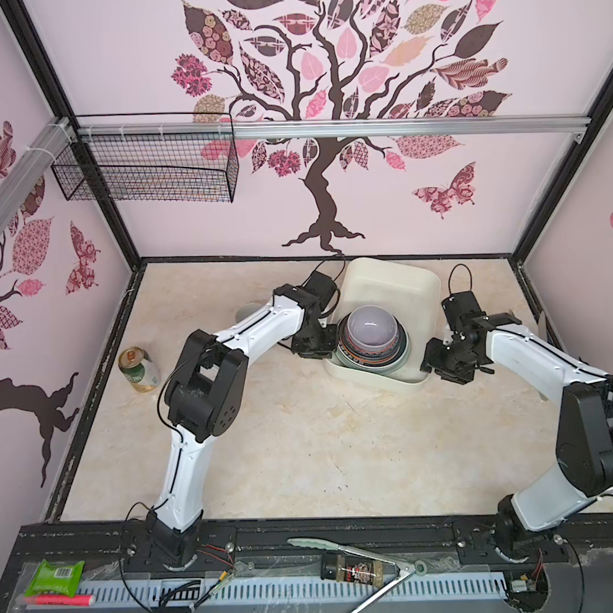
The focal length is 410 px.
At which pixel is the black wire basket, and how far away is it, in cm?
(117, 156), 95.3 cm
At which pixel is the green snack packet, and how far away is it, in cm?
(57, 578), 71.1 cm
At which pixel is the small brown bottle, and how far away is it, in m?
(337, 567), 0.704 m
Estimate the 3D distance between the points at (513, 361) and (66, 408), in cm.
94.2
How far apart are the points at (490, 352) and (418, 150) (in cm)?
58.8
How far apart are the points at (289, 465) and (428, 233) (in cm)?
76.6
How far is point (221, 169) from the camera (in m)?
0.819
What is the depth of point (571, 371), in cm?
51.7
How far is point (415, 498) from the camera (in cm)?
81.8
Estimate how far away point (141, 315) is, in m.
1.102
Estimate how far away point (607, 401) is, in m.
0.507
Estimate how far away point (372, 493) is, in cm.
82.1
